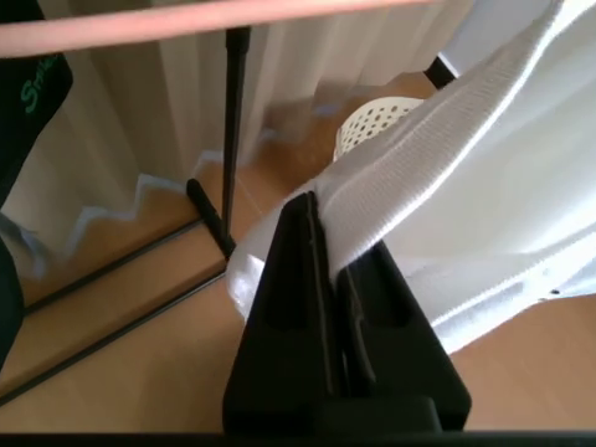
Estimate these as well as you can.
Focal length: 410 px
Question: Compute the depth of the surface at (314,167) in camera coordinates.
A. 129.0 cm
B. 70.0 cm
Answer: A.

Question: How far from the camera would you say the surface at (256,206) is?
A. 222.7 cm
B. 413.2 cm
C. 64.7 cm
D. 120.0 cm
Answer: D.

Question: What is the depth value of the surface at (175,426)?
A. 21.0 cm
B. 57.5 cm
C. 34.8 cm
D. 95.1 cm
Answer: D.

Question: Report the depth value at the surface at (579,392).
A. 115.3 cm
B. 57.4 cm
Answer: A.

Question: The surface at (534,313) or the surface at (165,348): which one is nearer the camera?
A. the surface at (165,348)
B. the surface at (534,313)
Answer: A.

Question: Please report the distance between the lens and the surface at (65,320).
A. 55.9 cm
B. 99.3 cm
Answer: B.

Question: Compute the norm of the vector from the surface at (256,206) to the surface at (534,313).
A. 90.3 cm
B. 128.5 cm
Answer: A.

